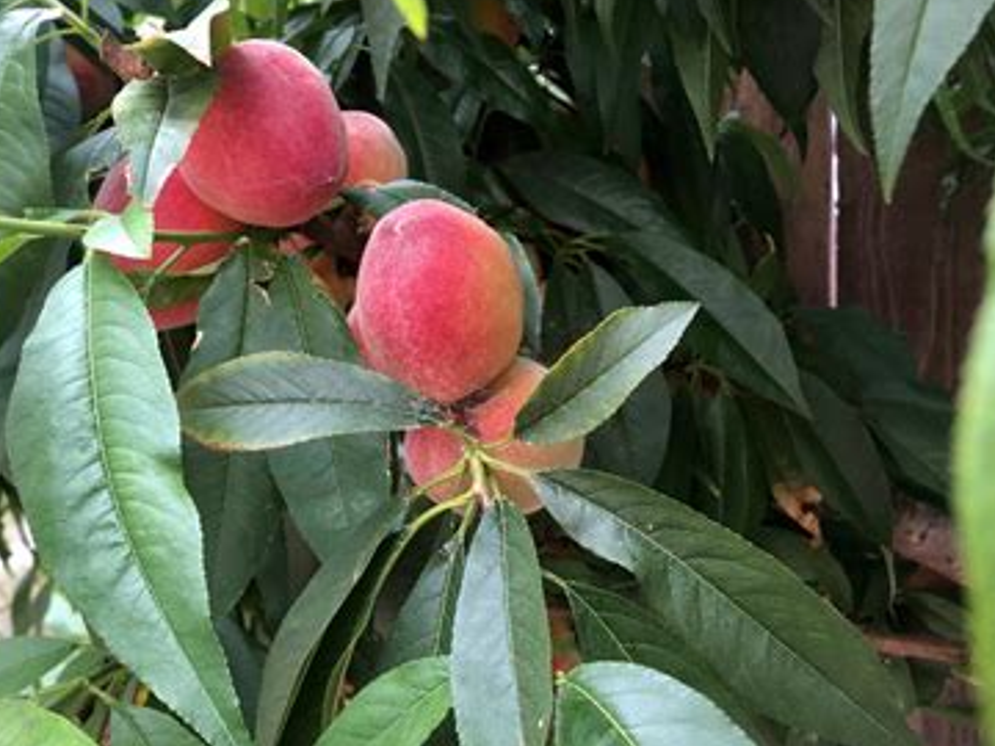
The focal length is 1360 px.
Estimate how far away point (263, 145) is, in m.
0.577
